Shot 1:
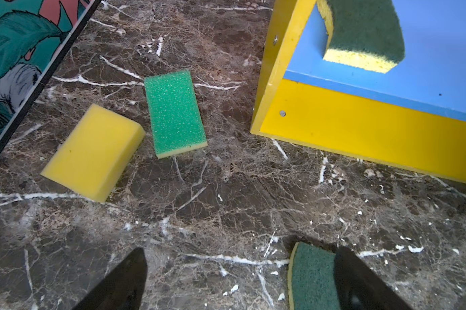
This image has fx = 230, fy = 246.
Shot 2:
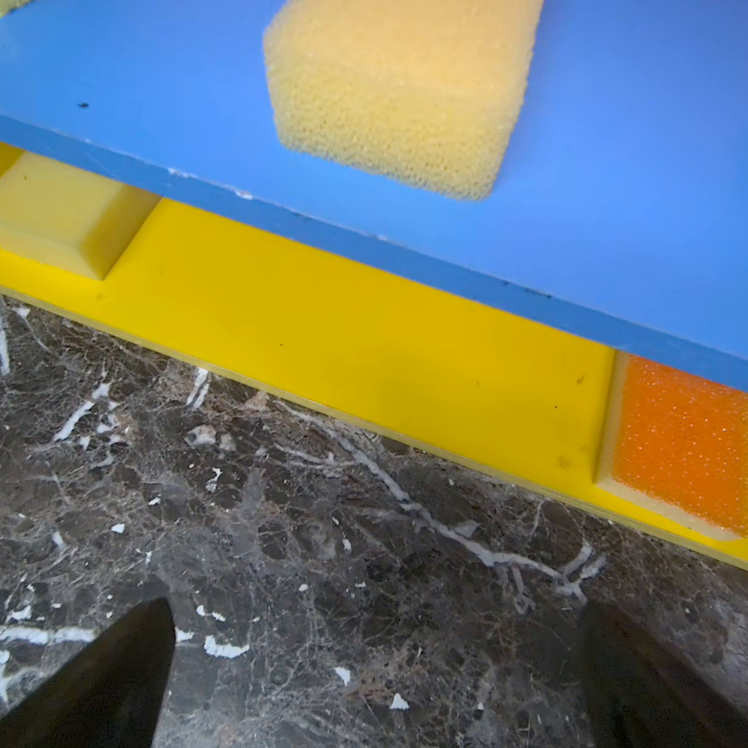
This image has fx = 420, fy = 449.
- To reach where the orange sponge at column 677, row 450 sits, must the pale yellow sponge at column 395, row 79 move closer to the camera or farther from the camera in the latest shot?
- Farther
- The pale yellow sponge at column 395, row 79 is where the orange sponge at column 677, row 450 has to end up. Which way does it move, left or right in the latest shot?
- Left
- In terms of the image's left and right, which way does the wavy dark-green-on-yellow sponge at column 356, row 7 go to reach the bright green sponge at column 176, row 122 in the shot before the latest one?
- Left
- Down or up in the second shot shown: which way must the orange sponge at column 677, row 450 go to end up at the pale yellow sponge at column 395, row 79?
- Up
